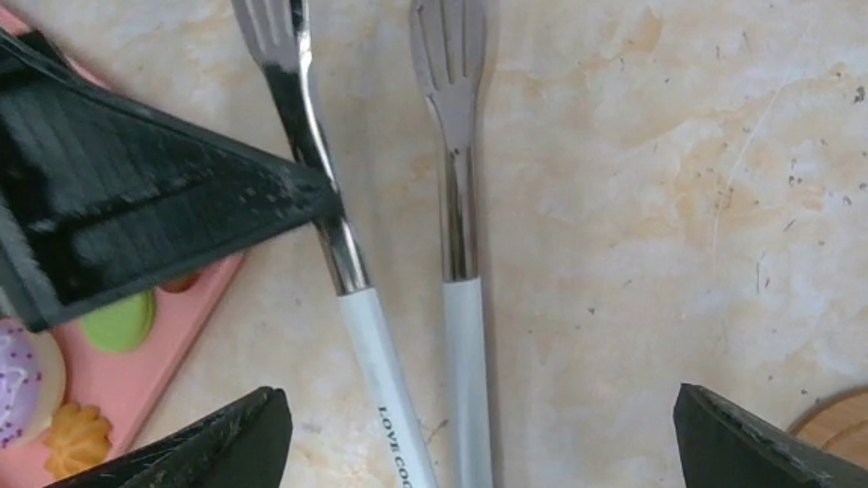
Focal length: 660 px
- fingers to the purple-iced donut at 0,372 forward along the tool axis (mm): 108
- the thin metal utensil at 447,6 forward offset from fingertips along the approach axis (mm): 229
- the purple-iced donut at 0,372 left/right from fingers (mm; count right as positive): -249
